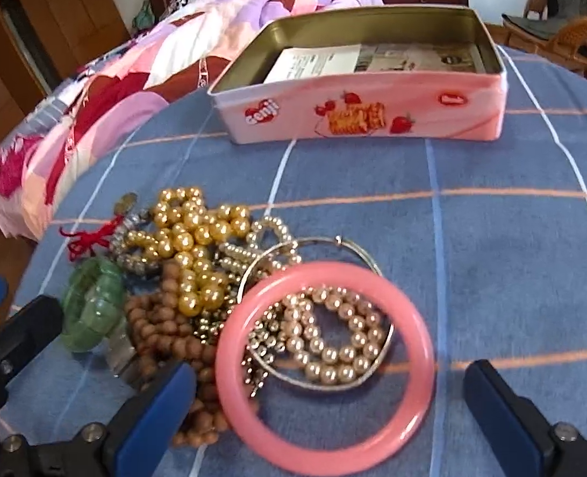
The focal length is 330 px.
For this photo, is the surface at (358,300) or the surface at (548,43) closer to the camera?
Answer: The surface at (358,300)
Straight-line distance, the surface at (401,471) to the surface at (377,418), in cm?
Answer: About 2.2cm
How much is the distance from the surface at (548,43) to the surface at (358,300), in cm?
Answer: About 108.4cm
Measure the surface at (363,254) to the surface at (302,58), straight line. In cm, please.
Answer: About 23.9cm
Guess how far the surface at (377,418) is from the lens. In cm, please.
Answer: About 10.1cm
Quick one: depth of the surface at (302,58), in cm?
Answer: About 29.2cm
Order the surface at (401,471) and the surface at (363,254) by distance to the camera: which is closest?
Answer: The surface at (401,471)
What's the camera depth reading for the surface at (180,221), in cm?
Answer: About 18.3cm
